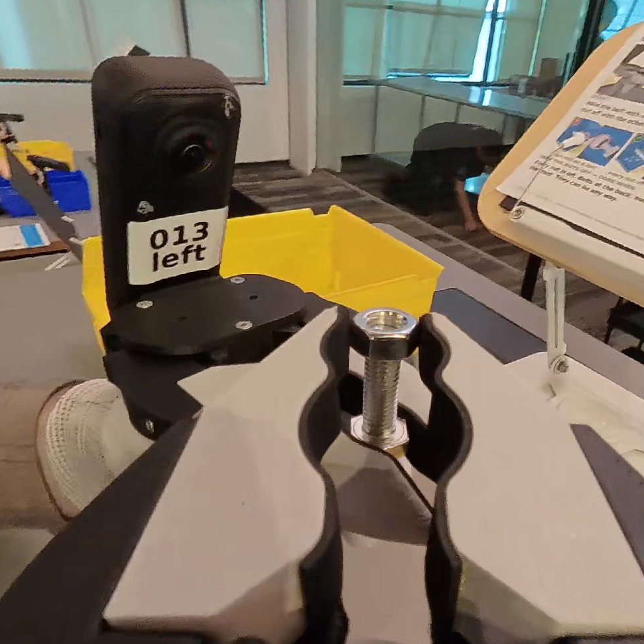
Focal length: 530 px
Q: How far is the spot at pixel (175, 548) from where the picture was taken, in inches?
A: about 2.8 inches
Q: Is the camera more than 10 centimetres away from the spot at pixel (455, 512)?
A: no
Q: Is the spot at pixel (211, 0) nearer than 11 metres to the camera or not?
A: yes
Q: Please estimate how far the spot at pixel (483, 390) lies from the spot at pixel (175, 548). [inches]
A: about 2.3 inches
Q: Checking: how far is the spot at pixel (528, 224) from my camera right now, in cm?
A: about 41.2 centimetres
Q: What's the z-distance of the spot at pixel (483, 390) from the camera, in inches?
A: about 3.9 inches
